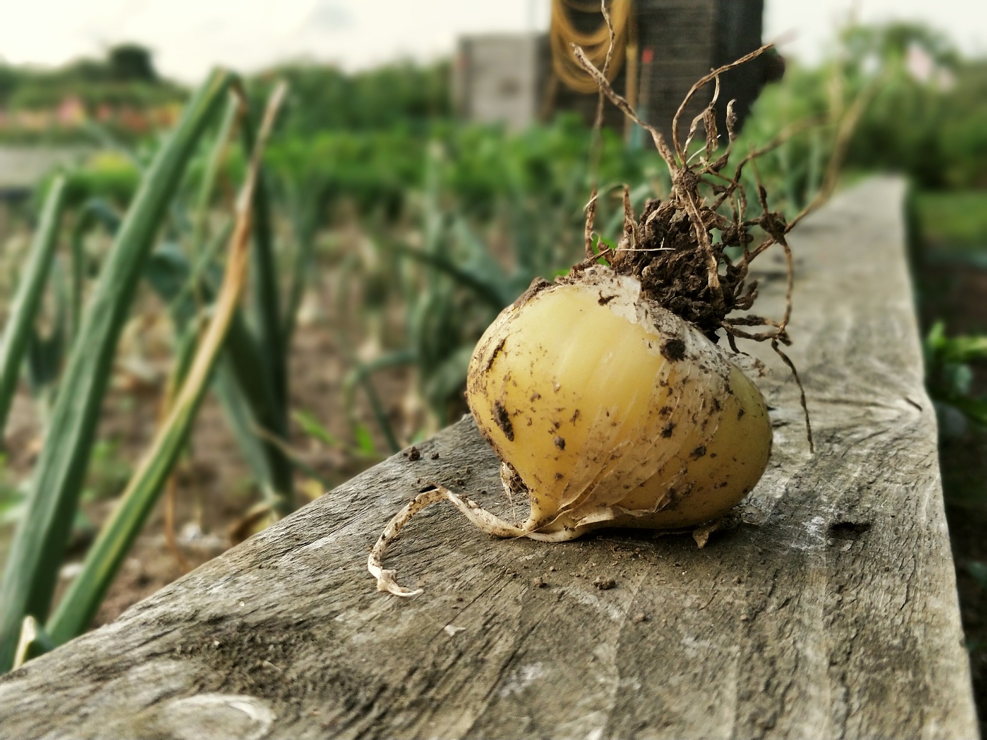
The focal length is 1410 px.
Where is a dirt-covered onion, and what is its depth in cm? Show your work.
Pixel: (632, 362)
Opposite edges: (410, 595), (766, 47)
Size in pixels = √((766 - 410)² + (595 - 47)²) = 653 px
Actual size ≈ 16.0 cm
Distance from the camera = focal length × actual size / size in pixels = 1410 × 16.0 / 653 = 34.5 cm
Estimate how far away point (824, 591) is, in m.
0.327
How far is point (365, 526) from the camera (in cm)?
35.7
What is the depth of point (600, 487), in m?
0.342
